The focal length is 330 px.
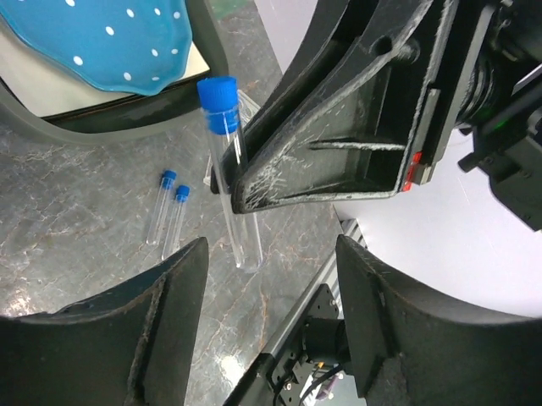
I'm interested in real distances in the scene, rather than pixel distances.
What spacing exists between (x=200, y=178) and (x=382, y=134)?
291 mm

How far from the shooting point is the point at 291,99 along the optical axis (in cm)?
13.6

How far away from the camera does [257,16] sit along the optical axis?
1.875ft

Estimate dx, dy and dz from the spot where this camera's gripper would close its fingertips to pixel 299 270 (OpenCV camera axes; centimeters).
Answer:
(4.0, 8.8, 38.8)

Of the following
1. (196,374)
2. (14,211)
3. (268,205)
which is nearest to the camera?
(268,205)

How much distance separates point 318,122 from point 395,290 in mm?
70

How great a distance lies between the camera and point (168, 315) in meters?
0.09

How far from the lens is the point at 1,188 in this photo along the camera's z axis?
250 millimetres

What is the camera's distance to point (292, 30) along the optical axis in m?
0.60

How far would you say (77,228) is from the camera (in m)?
0.29

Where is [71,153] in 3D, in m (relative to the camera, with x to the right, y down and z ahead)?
(-0.182, -0.045, 0.293)

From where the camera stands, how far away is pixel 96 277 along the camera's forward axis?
29.2 cm

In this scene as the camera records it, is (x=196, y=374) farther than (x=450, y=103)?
Yes

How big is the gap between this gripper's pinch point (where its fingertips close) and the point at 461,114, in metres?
0.13

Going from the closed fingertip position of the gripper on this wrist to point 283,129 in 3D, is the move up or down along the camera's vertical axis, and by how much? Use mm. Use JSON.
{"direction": "up", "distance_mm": 46}

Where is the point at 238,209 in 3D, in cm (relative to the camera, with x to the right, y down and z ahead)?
(-1.4, 0.2, 12.0)

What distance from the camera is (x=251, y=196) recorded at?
0.12m

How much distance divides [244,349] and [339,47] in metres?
0.38

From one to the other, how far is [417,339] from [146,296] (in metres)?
0.06

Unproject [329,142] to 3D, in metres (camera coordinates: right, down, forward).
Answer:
(0.022, -0.025, 0.133)

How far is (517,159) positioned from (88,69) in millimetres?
313

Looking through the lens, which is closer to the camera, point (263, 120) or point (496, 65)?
point (263, 120)

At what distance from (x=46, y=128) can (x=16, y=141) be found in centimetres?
6.4

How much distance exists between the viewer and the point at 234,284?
420mm

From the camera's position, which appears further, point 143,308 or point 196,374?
point 196,374

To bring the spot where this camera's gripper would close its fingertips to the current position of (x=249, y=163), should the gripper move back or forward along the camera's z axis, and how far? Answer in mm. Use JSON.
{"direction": "back", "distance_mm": 27}

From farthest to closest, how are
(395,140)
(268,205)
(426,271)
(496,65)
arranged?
(426,271) > (496,65) > (395,140) > (268,205)
